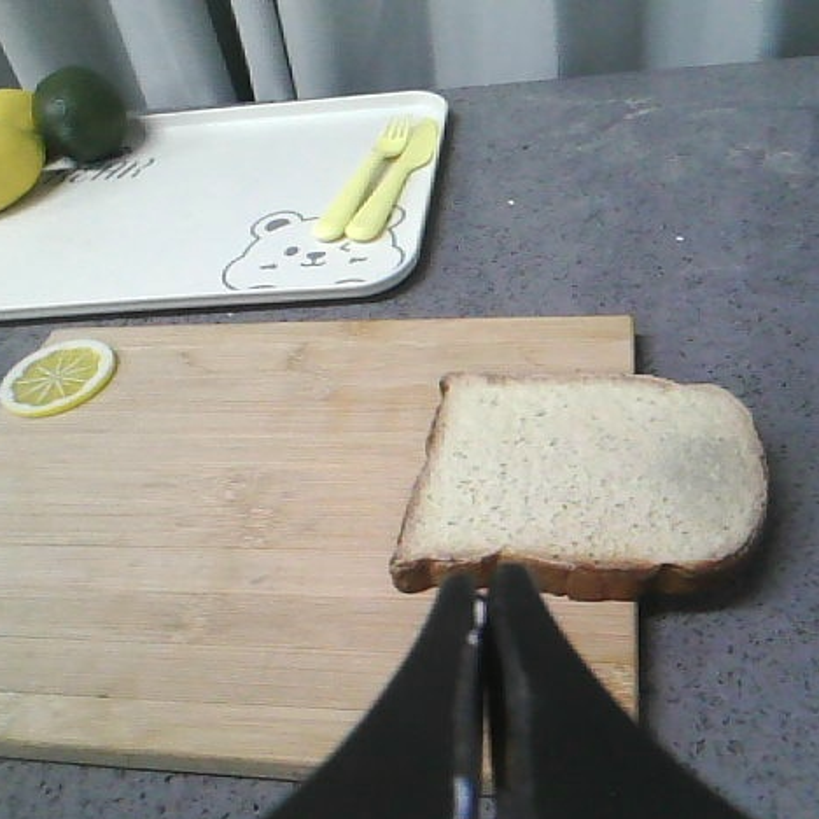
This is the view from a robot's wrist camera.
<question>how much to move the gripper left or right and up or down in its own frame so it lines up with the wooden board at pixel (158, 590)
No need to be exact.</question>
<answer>Left 5 inches and down 5 inches</answer>
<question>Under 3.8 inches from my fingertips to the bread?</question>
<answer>No</answer>
